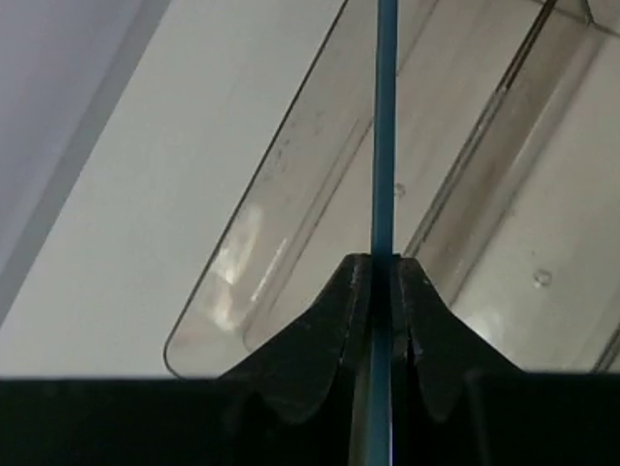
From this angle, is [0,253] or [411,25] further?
[0,253]

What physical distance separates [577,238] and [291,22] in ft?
0.62

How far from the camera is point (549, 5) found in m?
0.23

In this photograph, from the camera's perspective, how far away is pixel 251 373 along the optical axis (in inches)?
3.36

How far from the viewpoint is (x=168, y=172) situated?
38.7 cm

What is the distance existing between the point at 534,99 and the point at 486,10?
0.167ft

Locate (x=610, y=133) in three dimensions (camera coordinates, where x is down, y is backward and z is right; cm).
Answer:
(-4.3, -27.1, 13.1)

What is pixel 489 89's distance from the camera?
0.975 feet

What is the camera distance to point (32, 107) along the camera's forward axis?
41.7 cm

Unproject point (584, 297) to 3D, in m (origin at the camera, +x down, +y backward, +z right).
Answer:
(0.028, -0.274, 0.118)

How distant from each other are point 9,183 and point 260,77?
7.47 inches

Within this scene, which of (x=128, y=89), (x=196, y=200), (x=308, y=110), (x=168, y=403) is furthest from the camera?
(x=128, y=89)

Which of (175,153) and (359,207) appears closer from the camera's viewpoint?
(359,207)

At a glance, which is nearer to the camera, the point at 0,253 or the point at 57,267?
the point at 57,267

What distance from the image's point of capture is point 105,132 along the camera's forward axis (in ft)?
1.35

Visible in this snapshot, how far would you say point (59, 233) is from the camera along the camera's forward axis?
42.5 cm

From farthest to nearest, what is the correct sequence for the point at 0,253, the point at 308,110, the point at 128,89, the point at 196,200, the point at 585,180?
1. the point at 0,253
2. the point at 128,89
3. the point at 196,200
4. the point at 308,110
5. the point at 585,180

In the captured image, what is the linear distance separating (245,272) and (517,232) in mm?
146

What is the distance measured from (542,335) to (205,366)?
6.71 inches

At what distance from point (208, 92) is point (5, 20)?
0.381 feet

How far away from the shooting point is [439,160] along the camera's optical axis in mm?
307

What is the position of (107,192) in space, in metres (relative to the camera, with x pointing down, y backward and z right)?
(-0.025, -0.408, -0.121)

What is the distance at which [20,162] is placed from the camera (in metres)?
0.43
